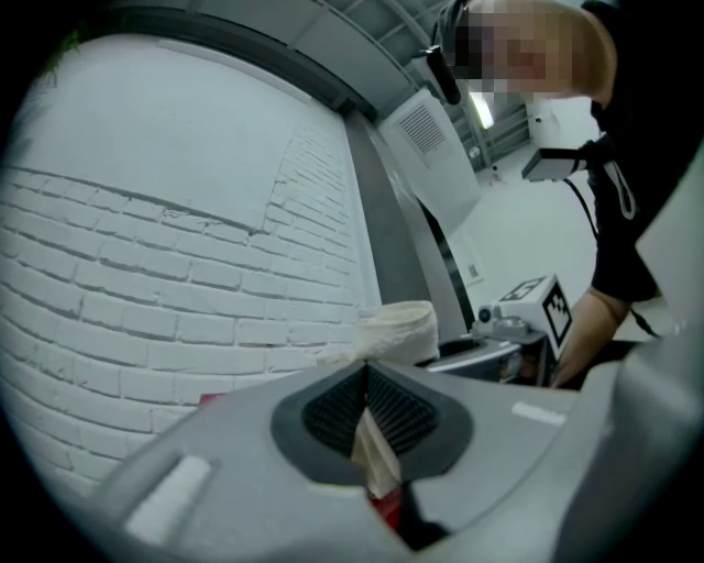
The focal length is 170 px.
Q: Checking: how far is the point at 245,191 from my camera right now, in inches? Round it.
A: around 17 in
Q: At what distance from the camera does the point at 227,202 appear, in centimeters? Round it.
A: around 39 cm
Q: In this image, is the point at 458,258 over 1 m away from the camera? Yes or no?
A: yes
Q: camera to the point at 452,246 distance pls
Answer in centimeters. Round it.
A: around 285 cm
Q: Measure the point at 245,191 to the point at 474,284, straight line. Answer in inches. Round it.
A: around 123 in
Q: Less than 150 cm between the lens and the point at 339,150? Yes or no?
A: yes
